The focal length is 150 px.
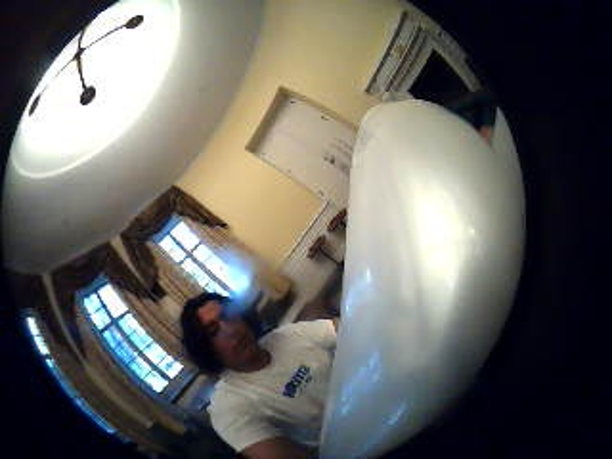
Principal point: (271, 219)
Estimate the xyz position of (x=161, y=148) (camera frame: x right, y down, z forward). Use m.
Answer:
(-1.919, -1.249, 2.040)

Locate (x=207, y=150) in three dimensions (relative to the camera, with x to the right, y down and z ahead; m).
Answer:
(-1.343, -1.462, 2.785)

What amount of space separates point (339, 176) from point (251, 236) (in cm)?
191.3

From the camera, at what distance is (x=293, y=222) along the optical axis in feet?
8.404

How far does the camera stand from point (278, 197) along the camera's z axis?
262.1cm

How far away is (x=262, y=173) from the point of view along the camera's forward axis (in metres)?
2.675

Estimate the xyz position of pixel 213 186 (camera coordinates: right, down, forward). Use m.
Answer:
(-1.118, -0.637, 2.700)

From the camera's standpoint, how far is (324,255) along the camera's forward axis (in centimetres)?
244.9

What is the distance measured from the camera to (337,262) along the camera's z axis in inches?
94.93

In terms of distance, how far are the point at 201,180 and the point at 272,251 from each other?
1.941 metres

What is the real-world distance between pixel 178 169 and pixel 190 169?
0.244 metres

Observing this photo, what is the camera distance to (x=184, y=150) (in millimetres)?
2492

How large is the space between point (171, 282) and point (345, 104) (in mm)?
4094

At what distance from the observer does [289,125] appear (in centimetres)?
257.9

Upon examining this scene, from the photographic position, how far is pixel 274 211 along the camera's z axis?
259.8 cm

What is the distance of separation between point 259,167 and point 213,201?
1078 millimetres

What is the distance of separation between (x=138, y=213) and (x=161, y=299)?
5.333 ft

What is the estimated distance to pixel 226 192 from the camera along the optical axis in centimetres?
267.6
